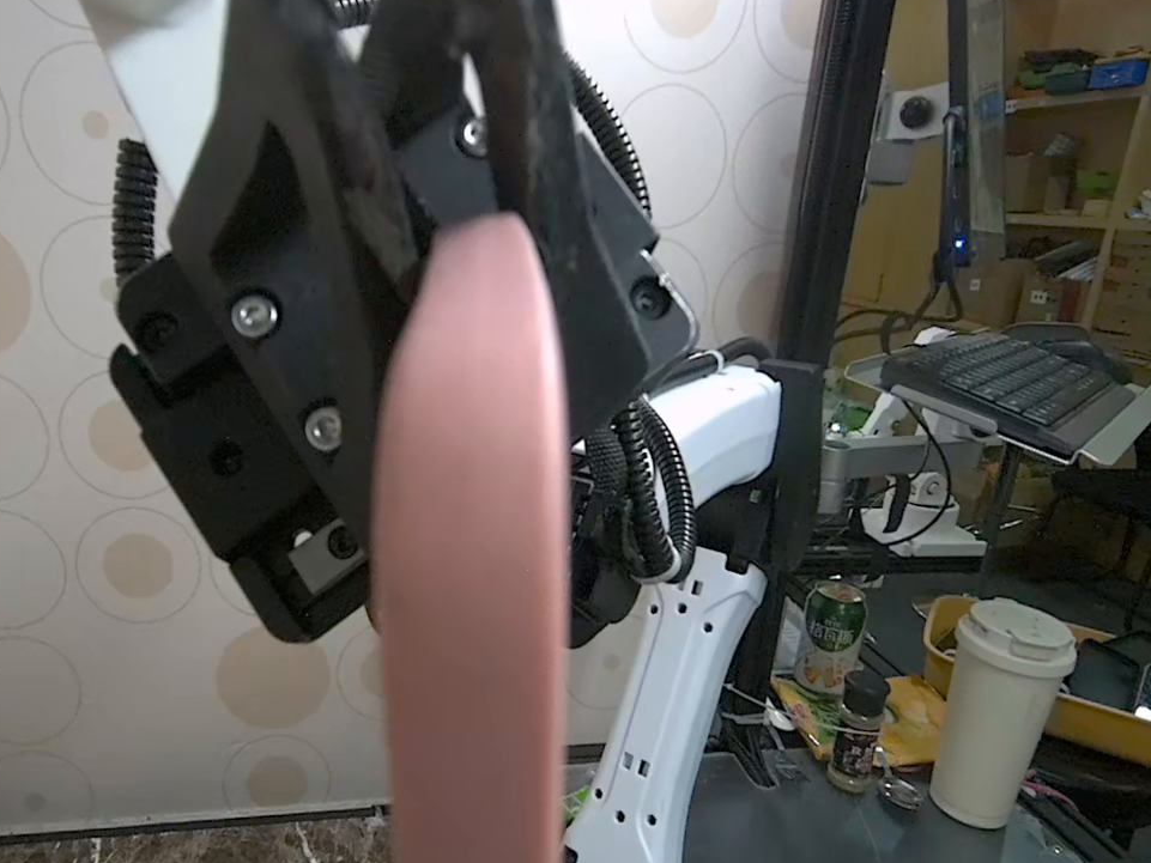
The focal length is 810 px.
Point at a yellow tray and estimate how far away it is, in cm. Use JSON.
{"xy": [1091, 724], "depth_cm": 103.2}
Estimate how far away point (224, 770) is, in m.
0.786
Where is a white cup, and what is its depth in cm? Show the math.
Location: (1019, 650)
Endpoints: (946, 812), (1032, 608)
Apparent size = sqrt((1032 - 946)^2 + (812 - 608)^2) = 221 px
Actual size ≈ 19.9 cm
Distance = focal length * actual size / apparent size = 810 * 19.9 / 221 = 72.9 cm
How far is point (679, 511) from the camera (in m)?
0.360
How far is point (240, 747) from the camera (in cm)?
78.0
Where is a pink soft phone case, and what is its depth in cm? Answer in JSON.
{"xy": [468, 590], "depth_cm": 5.1}
